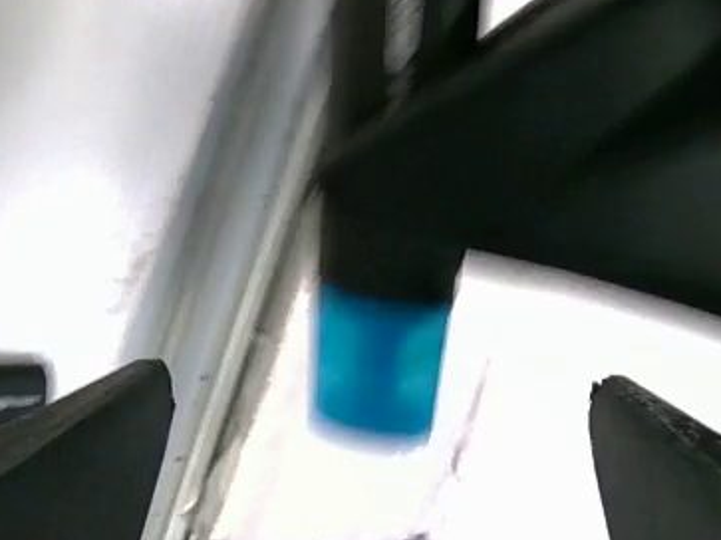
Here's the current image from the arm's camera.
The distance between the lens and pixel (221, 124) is 13 inches.
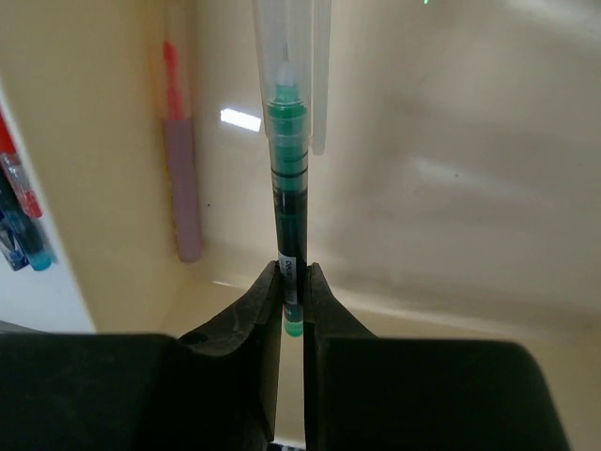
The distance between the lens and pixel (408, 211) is 6 inches.
